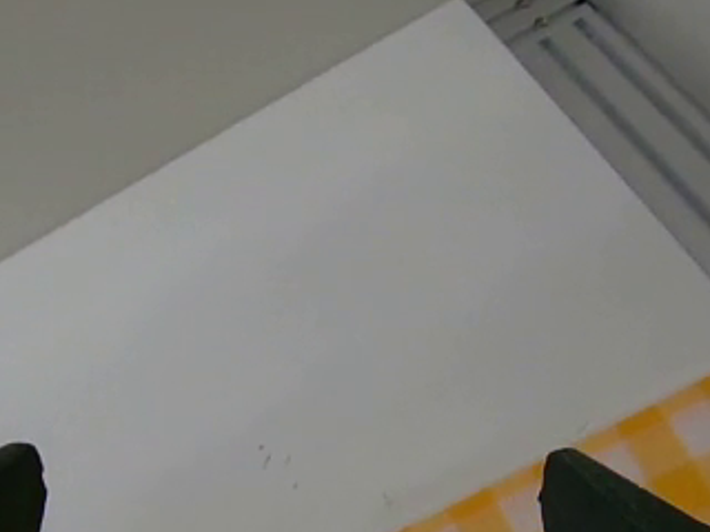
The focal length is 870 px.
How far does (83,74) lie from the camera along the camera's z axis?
2.101 feet

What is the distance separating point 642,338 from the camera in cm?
52.2

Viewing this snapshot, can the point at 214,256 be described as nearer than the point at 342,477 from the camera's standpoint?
No

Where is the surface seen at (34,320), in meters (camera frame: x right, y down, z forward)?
(-0.255, 0.043, 0.681)

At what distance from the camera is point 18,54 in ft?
1.994

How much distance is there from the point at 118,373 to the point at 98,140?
188 millimetres

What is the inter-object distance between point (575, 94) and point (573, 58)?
0.037 m

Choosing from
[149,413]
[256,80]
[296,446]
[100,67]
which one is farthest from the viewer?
[256,80]

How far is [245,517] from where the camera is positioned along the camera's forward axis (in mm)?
532

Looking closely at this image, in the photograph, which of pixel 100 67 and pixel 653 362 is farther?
pixel 100 67

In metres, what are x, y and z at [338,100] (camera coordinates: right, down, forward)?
(-0.014, -0.130, 0.710)

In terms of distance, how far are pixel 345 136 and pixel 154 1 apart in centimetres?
17.0

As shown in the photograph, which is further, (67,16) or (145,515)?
(67,16)

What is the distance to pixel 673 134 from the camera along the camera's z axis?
623 millimetres

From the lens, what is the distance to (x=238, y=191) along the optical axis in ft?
2.259

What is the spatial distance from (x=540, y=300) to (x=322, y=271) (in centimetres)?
15.5

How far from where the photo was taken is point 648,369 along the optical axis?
20.03 inches

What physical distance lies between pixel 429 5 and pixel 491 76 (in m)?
0.097

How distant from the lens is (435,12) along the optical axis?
2.404 feet

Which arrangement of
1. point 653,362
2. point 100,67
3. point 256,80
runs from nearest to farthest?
1. point 653,362
2. point 100,67
3. point 256,80

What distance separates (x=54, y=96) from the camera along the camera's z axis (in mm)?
642

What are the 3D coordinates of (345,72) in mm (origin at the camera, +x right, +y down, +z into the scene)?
(-9, -156, 727)

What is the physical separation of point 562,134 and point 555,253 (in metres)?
0.100
